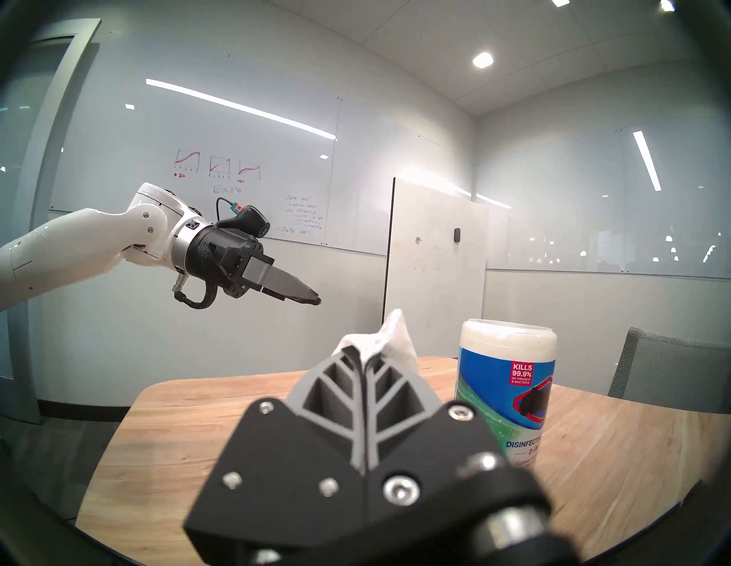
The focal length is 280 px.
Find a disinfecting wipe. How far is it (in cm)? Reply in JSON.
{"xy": [506, 364], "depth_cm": 26.5}
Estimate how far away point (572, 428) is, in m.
0.458
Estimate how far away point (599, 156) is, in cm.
201.1
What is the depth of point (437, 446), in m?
0.060
